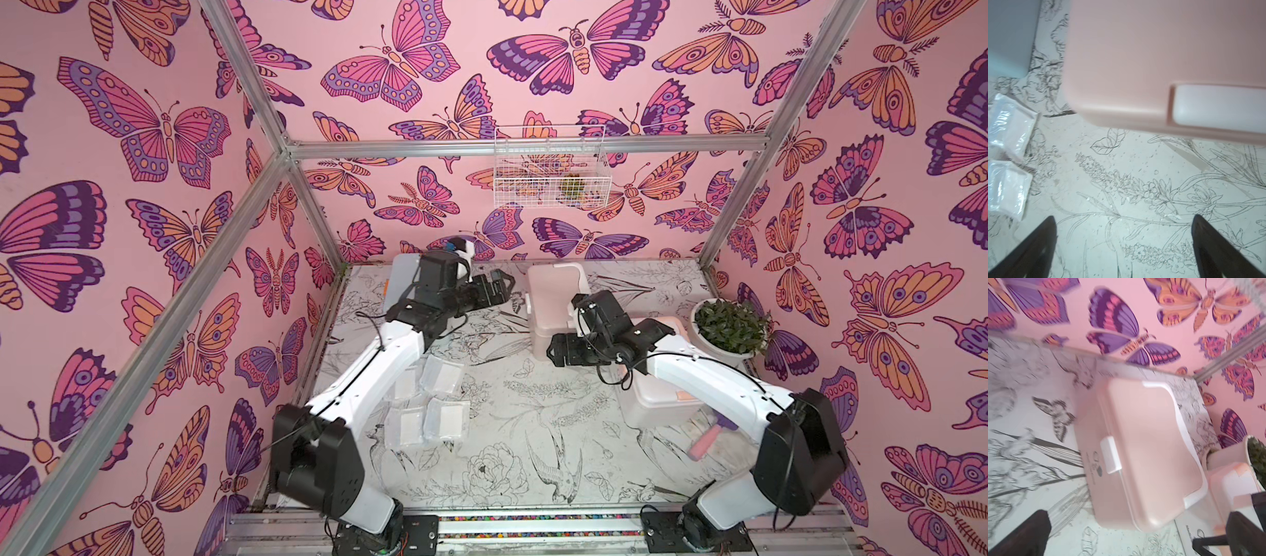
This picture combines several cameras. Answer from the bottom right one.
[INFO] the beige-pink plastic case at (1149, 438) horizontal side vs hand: right
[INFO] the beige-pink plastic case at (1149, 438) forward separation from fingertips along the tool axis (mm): 177
